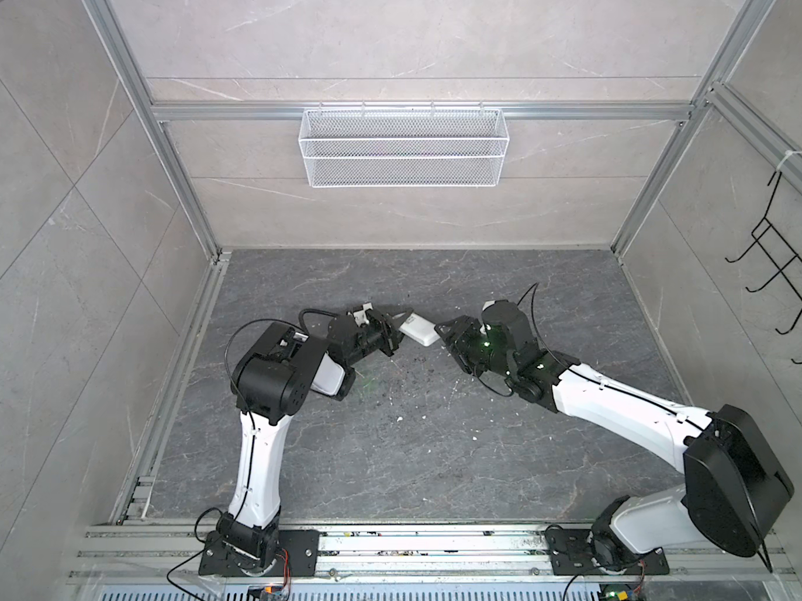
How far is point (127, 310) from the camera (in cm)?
88.3
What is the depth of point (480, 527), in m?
0.791
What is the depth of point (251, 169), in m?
1.060
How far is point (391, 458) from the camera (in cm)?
85.8
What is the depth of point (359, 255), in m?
1.223
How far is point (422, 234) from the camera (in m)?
1.229
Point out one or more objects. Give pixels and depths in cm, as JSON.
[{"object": "white wire mesh basket", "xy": [384, 154], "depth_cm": 95.5}]
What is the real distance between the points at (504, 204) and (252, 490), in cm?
90.1
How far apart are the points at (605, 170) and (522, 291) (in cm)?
36.5
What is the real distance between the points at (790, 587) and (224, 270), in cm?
137.2
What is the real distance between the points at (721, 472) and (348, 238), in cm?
100.0
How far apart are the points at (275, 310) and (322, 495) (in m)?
0.467
